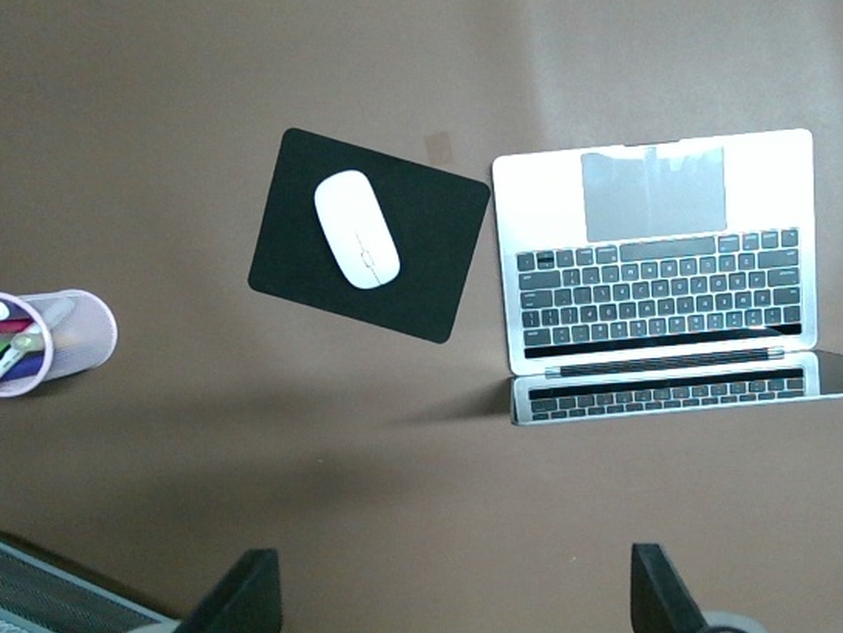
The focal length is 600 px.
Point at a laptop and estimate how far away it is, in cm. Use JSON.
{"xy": [661, 261], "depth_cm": 57.5}
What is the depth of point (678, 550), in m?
0.62
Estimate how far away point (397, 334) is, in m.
0.59
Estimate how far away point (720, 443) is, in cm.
60.3
